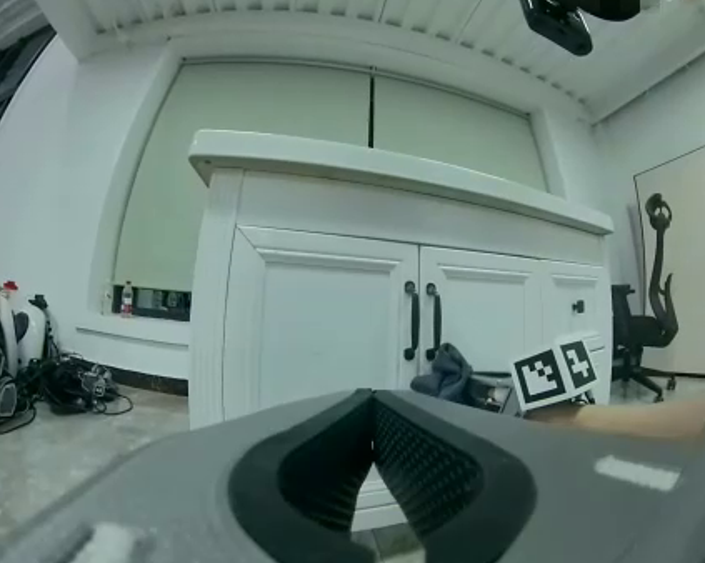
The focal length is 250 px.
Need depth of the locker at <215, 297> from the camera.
0.3 m
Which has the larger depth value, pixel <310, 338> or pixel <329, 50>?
pixel <329, 50>
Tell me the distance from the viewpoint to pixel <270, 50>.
1.6 m
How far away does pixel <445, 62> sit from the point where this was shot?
1.6 m
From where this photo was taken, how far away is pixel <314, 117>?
1.6 m
